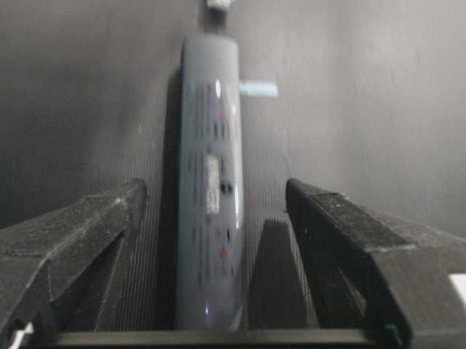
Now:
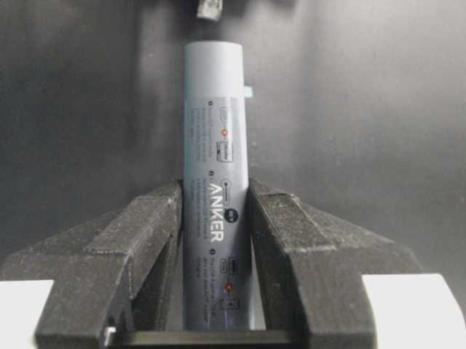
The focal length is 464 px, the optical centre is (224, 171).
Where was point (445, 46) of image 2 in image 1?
out of view
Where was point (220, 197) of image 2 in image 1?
moved
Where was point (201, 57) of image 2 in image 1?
moved
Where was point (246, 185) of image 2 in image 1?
moved
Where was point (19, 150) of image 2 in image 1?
out of view
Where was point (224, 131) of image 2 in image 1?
moved
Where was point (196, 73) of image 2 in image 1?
moved
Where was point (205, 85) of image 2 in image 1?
moved
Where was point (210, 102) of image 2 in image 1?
moved
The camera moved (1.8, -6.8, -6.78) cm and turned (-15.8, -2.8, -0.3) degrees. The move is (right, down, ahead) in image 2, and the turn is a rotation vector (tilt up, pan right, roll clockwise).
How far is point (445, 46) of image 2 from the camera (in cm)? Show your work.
Match in image 1: out of view, so can't triangulate
Depth by eye ~ 23.3 cm
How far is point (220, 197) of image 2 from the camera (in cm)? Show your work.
Match in image 1: it moved, so can't triangulate
Depth by eye ~ 14.6 cm
